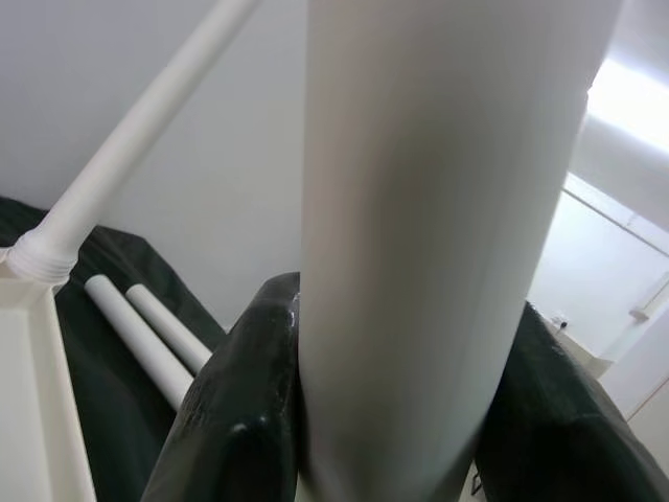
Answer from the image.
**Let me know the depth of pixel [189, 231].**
Roughly 804mm.

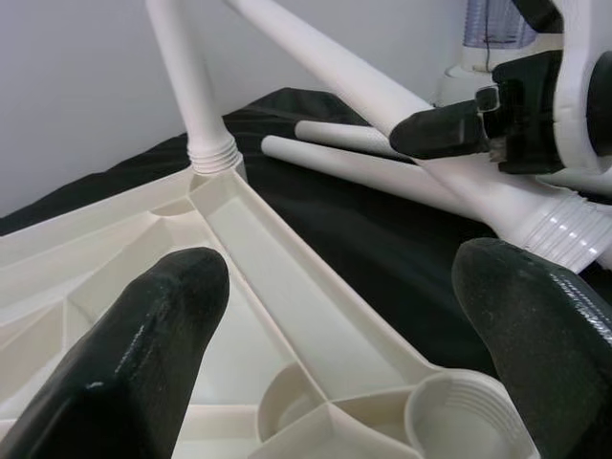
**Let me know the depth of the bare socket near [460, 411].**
Roughly 183mm.

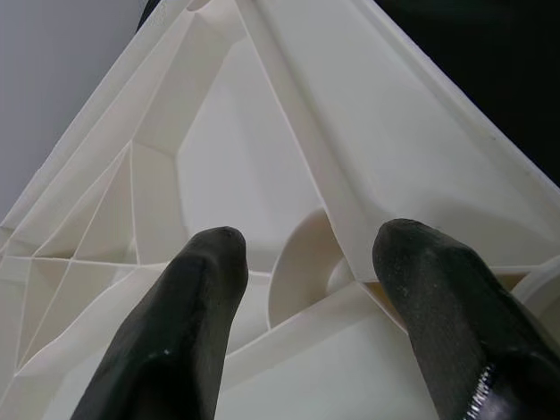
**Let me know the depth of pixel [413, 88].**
Roughly 126mm.

